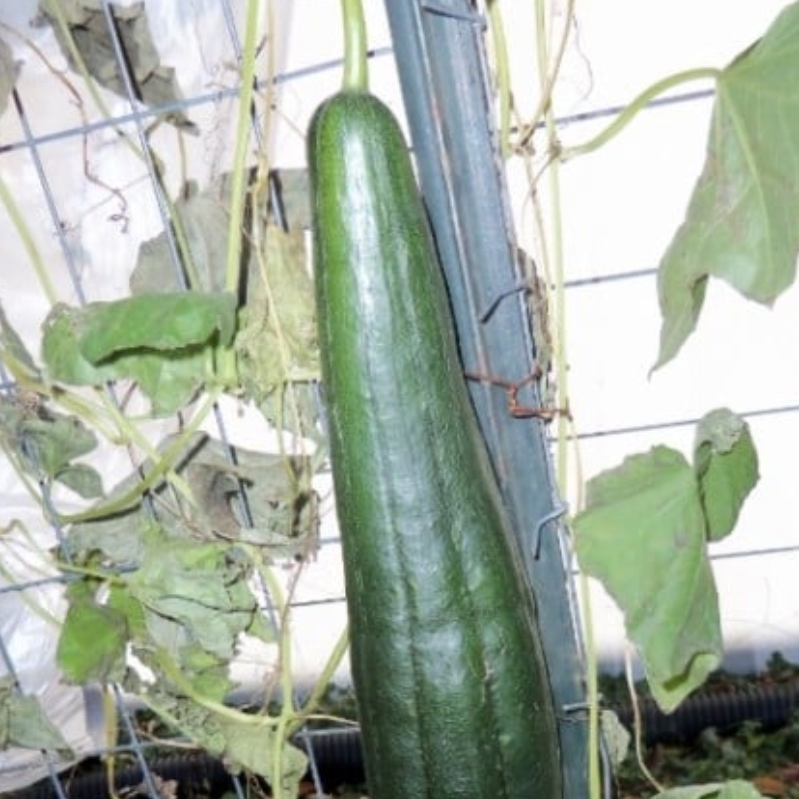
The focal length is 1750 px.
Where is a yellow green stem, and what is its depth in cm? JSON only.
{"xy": [639, 107], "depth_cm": 71.6}
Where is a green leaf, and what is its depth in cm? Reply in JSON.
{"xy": [772, 153], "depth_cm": 69.0}
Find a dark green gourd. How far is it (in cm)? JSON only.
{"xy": [433, 630], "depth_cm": 74.5}
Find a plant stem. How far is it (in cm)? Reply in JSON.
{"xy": [16, 220], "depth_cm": 87.2}
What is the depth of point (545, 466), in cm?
79.4
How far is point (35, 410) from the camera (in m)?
0.924
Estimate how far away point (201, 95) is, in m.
0.920
